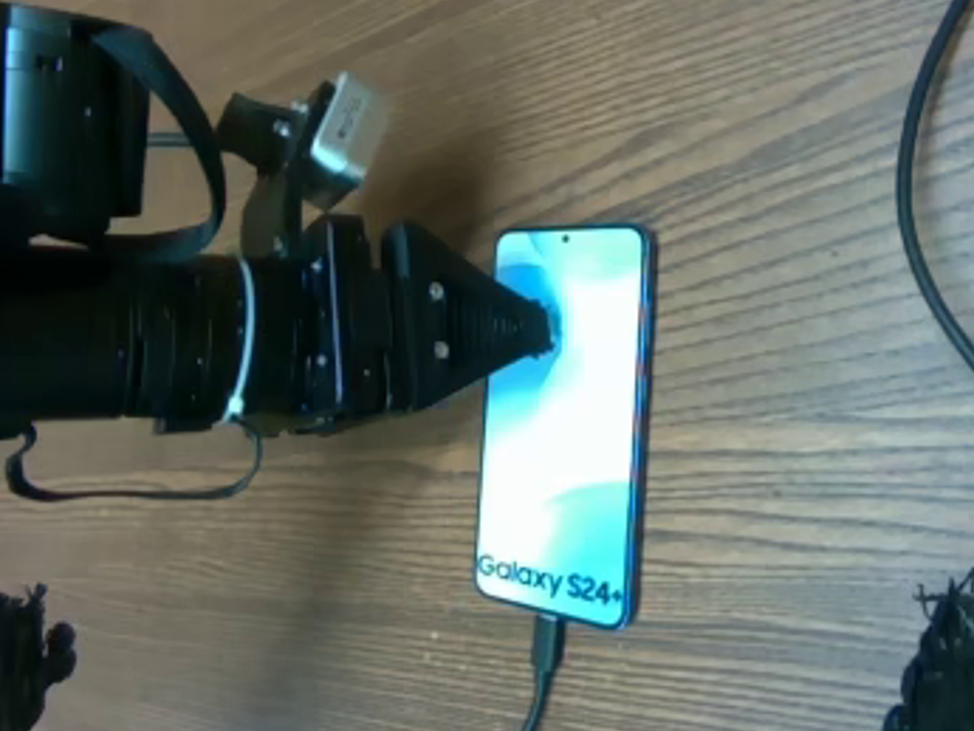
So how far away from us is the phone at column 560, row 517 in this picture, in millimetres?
Maybe 372 millimetres.
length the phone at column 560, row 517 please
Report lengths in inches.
About 6.1 inches.
